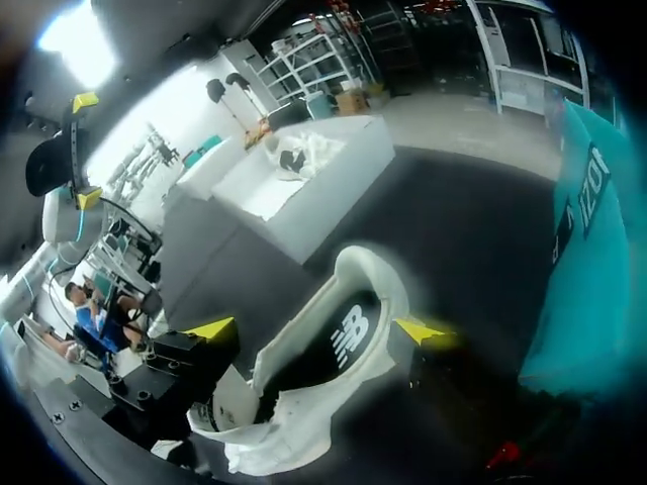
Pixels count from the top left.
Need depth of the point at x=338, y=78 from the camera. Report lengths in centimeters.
270 cm
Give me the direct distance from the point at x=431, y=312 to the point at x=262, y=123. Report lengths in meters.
4.79 m
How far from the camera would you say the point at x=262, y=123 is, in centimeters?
395 cm
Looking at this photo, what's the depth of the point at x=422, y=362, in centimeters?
7 cm
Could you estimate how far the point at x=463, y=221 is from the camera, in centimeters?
24 cm
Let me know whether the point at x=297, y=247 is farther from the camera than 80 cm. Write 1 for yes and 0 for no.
0
